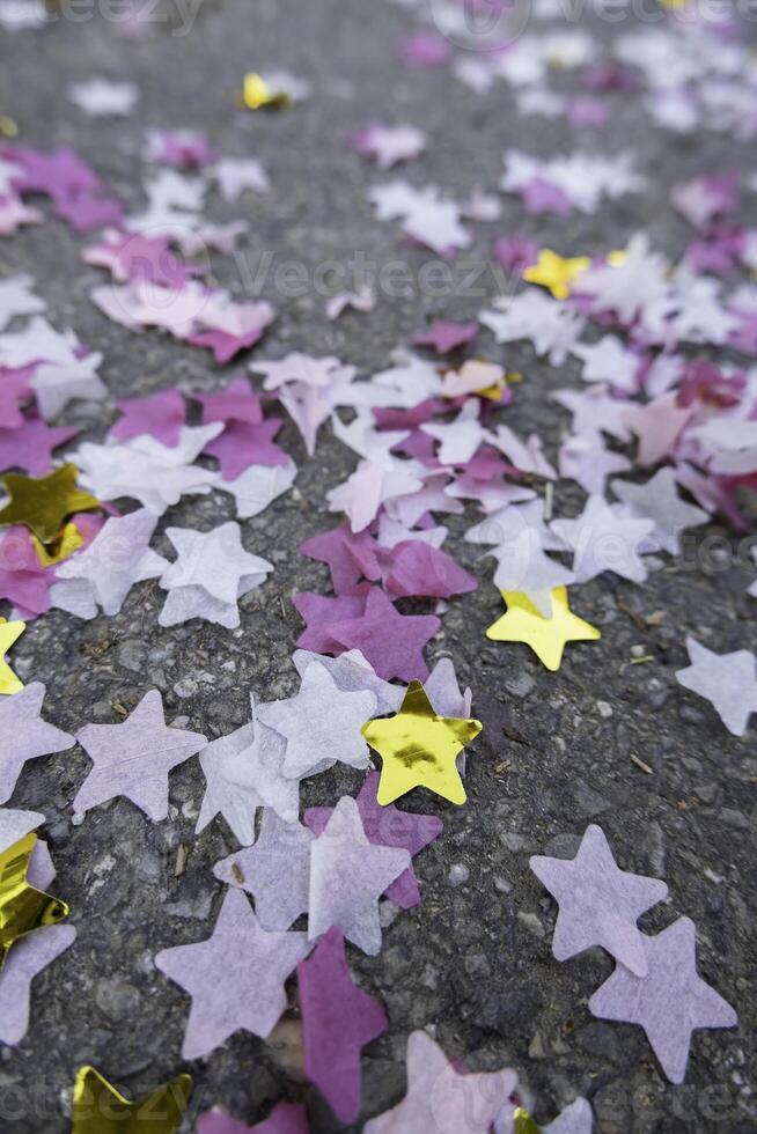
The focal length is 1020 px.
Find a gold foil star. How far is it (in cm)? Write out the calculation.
Position in the image: (419, 749)
Opposite edges: (414, 682), (424, 787)
Apparent size = sqrt((424 - 414)^2 + (787 - 682)^2) = 105 px
Actual size: about 2.8 cm
Depth = focal length * actual size / apparent size = 1020 * 2.8 / 105 = 27.2 cm
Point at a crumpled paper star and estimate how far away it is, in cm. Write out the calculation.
Position in the image: (335, 1025)
Opposite edges: (332, 926), (344, 1120)
Apparent size = sqrt((344 - 332)^2 + (1120 - 926)^2) = 194 px
Actual size: about 4.4 cm
Depth = focal length * actual size / apparent size = 1020 * 4.4 / 194 = 23.1 cm
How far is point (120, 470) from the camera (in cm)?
34.2
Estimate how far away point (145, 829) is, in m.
0.263
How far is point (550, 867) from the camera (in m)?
0.261
